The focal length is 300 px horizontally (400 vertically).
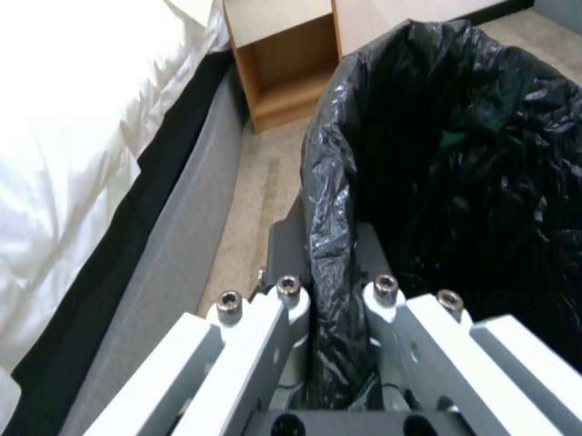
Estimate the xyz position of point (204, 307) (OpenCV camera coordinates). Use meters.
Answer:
(-0.218, 0.170, 0.744)

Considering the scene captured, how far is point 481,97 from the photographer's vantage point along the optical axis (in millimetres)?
176

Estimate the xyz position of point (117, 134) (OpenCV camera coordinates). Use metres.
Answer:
(-0.293, -0.105, 0.500)

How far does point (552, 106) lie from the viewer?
16.5 cm

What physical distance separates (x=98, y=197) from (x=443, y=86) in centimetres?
48.8

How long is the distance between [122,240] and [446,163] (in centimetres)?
56.4

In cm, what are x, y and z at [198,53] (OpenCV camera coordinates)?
(-27.3, -36.4, 87.4)

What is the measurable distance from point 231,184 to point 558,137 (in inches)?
36.89

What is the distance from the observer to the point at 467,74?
0.17 metres

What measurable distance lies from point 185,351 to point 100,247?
52.9cm

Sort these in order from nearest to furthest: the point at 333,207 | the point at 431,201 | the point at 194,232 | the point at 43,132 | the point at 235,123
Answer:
the point at 333,207, the point at 431,201, the point at 43,132, the point at 194,232, the point at 235,123

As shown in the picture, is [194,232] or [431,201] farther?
[194,232]

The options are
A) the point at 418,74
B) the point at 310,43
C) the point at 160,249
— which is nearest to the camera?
the point at 418,74

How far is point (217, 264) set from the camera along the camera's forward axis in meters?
0.83

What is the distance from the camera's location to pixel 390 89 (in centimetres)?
16.8

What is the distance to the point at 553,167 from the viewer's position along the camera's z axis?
169 millimetres

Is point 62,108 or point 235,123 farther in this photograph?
point 235,123

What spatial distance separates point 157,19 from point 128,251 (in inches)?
16.06

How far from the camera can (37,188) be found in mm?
368

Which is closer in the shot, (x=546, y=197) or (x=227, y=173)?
(x=546, y=197)

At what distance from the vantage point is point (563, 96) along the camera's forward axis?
0.16 meters

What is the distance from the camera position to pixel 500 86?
0.17 meters
